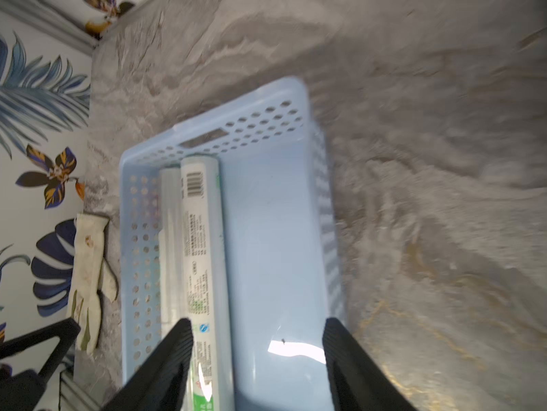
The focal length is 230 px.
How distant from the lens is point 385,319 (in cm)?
21.5

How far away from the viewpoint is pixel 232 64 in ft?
1.010

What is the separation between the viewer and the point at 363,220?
226 millimetres

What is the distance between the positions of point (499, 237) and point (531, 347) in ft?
0.237

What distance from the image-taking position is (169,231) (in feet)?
0.989

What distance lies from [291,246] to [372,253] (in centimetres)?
8.1

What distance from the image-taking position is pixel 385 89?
22.4cm

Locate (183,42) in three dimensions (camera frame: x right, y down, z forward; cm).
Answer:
(-14.6, -24.4, 35.6)

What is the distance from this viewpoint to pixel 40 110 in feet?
1.651

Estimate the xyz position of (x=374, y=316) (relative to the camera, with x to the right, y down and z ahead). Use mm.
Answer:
(92, 95, 218)

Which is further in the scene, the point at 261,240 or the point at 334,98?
the point at 261,240

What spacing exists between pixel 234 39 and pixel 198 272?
0.950 feet

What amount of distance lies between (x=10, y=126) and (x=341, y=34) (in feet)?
2.229

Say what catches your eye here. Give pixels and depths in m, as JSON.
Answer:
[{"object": "pale glove", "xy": [88, 270], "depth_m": 0.450}]

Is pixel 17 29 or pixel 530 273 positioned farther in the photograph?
pixel 17 29

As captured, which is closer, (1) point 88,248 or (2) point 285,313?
(2) point 285,313

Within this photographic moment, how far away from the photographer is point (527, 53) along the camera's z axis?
182 millimetres

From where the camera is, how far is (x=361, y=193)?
229 mm
